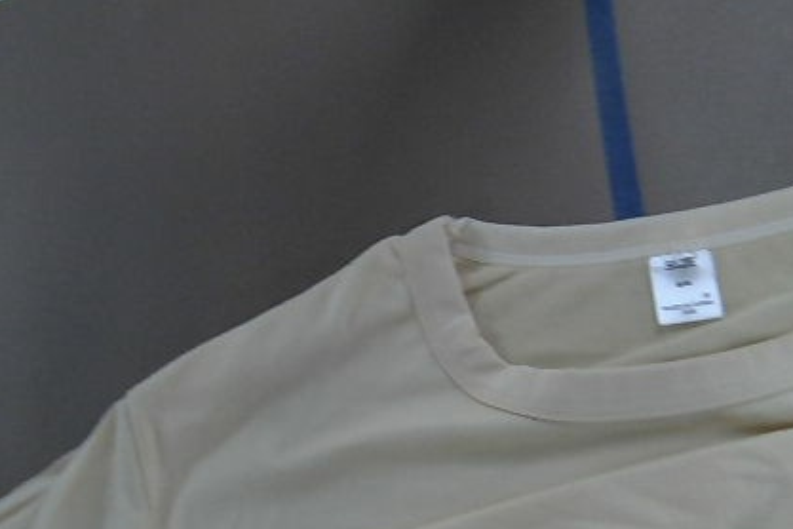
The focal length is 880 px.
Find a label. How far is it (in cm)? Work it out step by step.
Pixel: (683, 276)
Opposite edges: (679, 251), (691, 322)
Size in pixels = √((691 - 679)² + (322 - 251)²) = 72 px
True size ≈ 2.6 cm
Depth = focal length × true size / size in pixels = 880 × 2.6 / 72 = 31.8 cm
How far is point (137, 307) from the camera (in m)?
0.367
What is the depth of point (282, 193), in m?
0.361
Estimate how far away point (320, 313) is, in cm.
34.1
